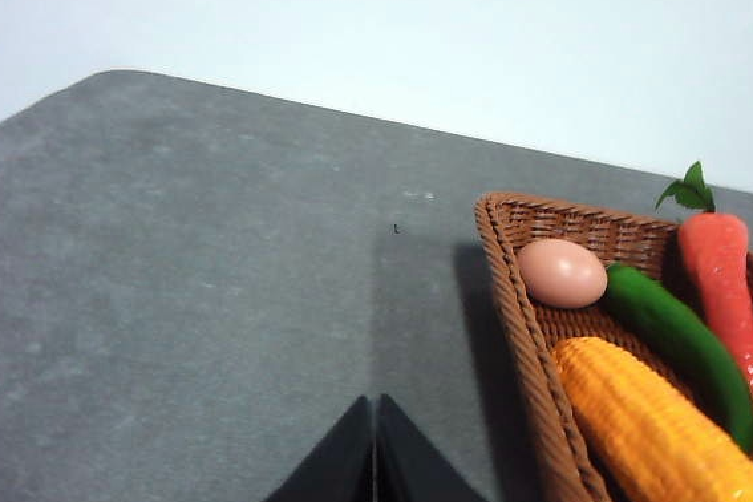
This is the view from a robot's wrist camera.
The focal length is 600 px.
(1) If the gripper is at the image centre, which way, right or left, must it move in the image to reach the corn?
Solution: right
(2) To tap the corn on the edge farthest from the gripper, which edge should the gripper aim for, left or right as seen by the camera?
Solution: right
(3) Is it false that the cucumber is closer to the camera than the corn?
Solution: yes
(4) Reading the photo row by row from the top, which of the corn or the cucumber would you reach first?
Solution: the cucumber
(5) Holding the gripper still, which way must the cucumber be shifted, left or right as the camera sees it, to end up at the gripper?
Solution: left
